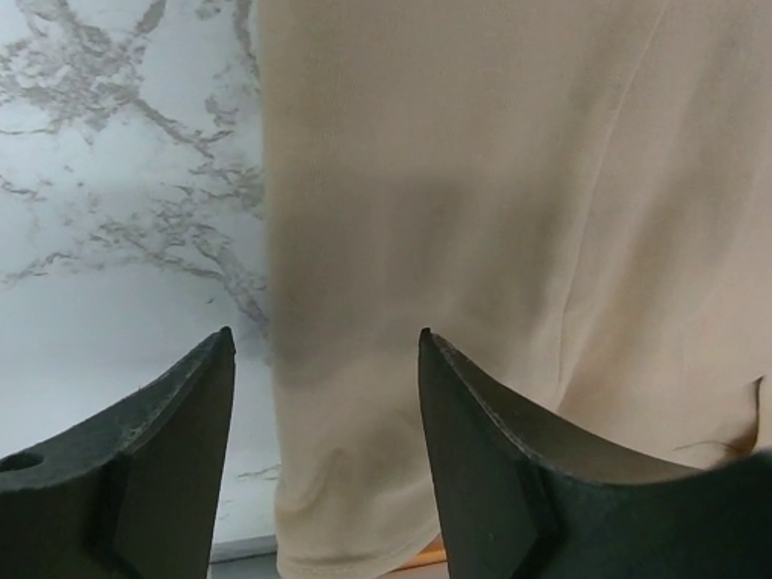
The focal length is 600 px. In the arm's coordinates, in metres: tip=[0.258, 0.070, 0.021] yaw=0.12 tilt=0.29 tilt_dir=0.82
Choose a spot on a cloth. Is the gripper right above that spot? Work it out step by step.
Cloth: pixel (542, 107)
Spot straight below the gripper: (315, 317)
Error right in the image ~ 0.051 m
Error up in the image ~ 0.055 m
Image right, in the arm's axes = (cos(yaw), sin(yaw)) = (cos(0.12), sin(0.12)) = (0.993, 0.120)
Image up, in the arm's axes = (-sin(yaw), cos(yaw)) = (-0.120, 0.993)
Move = error right * image right + error up * image up = 0.051 * (0.993, 0.120) + 0.055 * (-0.120, 0.993) = (0.044, 0.061) m
New position = tip + move = (0.258, 0.070) + (0.044, 0.061) = (0.302, 0.131) m
Distance to move = sqrt(0.044**2 + 0.061**2) = 0.075 m
Lined up (within 0.02 m)? 0.075 >= 0.02, so no
